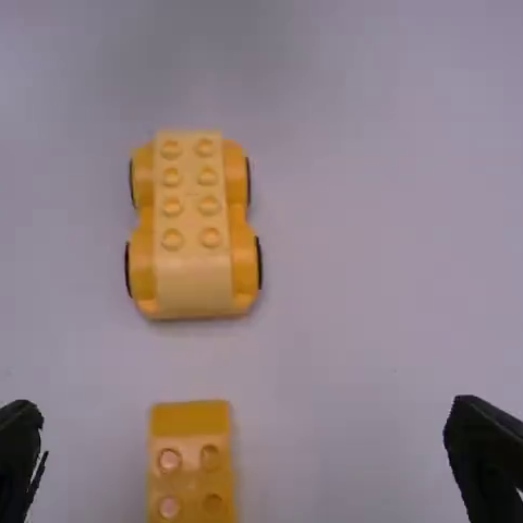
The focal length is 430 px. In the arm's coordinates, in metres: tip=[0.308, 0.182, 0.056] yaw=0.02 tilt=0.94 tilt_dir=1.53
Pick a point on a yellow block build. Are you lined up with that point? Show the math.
Yellow block build: pixel (192, 250)
Where the gripper would land, going straight down: (231, 450)
Offset right in the picture ≈ -0.017 m
Offset up in the picture ≈ 0.077 m
Picture right, in the arm's axes = (cos(yaw), sin(yaw)) = (cos(0.02), sin(0.02)) = (1.000, 0.020)
Picture up, in the arm's axes = (-sin(yaw), cos(yaw)) = (-0.020, 1.000)
Move = offset right · picture right + offset up · picture up = -0.017 · (1.000, 0.020) + 0.077 · (-0.020, 1.000) = (-0.019, 0.077) m
Target = tip + move = (0.308, 0.182) + (-0.019, 0.077) = (0.289, 0.259) m
Length of the move = √((-0.019)² + 0.077²) = 0.079 m
Lined up (within 0.02 m)? 0.079 ≥ 0.02, so no
